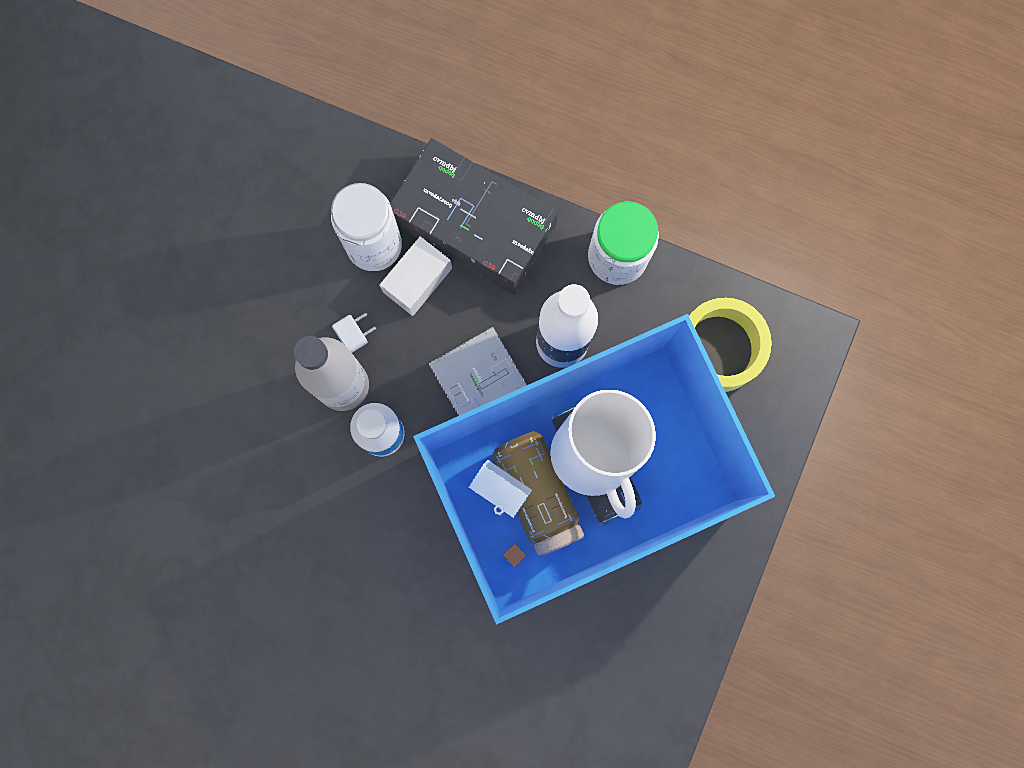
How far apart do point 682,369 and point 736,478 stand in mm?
132

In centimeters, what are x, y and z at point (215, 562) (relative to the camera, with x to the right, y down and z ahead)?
(-33.0, 19.9, 131.7)

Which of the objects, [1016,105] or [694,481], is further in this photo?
[1016,105]

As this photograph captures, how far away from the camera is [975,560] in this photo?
6.846 feet

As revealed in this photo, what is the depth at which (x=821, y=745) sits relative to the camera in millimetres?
2042

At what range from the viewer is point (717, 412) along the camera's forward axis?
1226mm

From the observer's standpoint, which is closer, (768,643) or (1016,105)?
(768,643)

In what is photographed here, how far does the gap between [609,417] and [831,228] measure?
106.4 centimetres

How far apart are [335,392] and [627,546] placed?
37.2 cm

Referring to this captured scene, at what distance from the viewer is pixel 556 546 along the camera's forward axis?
1262 mm

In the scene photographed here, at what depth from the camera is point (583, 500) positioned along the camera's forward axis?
132.6cm

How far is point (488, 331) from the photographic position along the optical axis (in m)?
1.327

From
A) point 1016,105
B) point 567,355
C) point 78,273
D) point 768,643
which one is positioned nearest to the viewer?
point 567,355

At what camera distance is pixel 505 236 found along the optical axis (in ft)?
4.289

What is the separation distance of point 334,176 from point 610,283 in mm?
344

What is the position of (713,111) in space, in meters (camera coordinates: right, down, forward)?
(0.374, -0.506, 2.196)

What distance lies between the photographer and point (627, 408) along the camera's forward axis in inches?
48.32
